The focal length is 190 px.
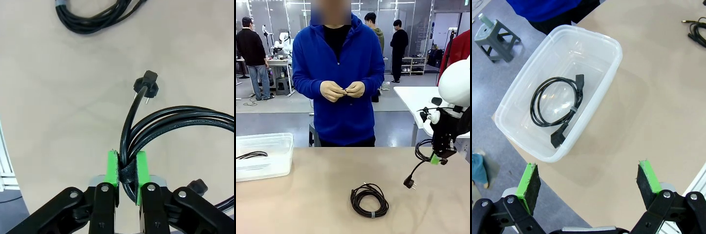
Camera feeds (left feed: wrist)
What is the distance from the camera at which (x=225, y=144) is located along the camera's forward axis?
1.134ft

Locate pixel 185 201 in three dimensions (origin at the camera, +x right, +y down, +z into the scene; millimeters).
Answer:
(36, 45, 92)

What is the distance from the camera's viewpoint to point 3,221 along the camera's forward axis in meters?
1.443

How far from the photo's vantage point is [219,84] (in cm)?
31.9

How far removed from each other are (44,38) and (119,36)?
126mm

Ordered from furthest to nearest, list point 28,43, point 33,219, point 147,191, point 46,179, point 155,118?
point 46,179, point 28,43, point 155,118, point 147,191, point 33,219

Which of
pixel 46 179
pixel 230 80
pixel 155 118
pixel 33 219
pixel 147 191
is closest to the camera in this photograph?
pixel 33 219

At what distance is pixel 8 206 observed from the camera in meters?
1.405

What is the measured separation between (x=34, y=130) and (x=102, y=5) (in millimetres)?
246

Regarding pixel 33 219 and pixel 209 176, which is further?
pixel 209 176

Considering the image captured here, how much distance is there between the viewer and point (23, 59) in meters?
0.301

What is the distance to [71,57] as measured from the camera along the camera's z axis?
11.98 inches

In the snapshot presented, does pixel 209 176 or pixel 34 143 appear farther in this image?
pixel 209 176

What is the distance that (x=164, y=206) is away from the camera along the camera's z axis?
9.6 centimetres

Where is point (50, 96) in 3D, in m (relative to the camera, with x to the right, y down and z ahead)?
(-0.112, -0.035, 0.317)

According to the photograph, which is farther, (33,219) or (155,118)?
(155,118)

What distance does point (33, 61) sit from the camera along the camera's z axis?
303 millimetres

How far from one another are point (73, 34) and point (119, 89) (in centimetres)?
12.0

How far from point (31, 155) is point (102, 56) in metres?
0.223

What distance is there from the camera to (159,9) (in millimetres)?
289

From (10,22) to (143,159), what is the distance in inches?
12.92

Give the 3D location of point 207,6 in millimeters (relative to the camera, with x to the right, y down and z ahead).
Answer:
(163, -201, 287)

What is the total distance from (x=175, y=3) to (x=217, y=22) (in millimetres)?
86
